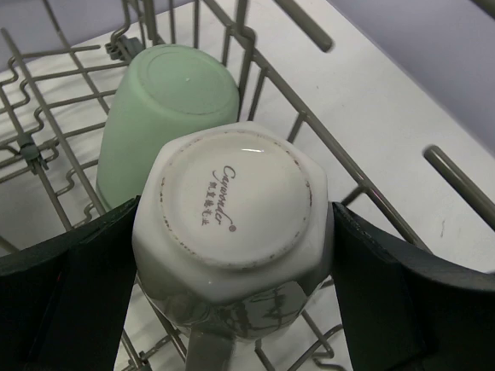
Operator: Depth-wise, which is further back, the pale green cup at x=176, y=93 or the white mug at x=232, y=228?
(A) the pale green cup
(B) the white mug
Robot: A
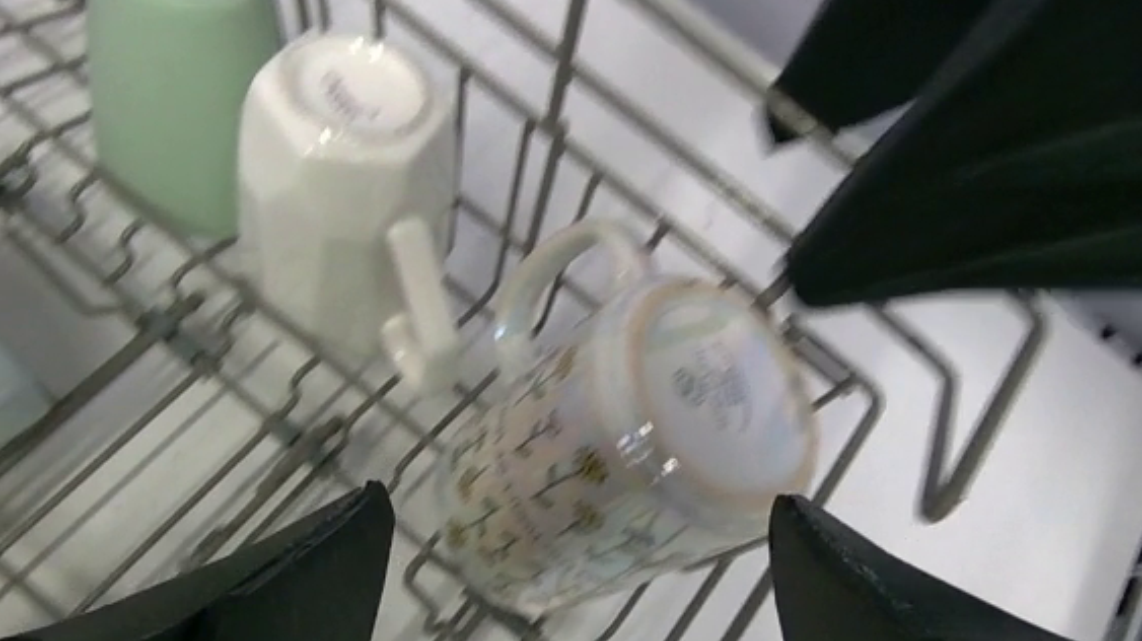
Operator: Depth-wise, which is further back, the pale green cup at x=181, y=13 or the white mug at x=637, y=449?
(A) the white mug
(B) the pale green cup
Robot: B
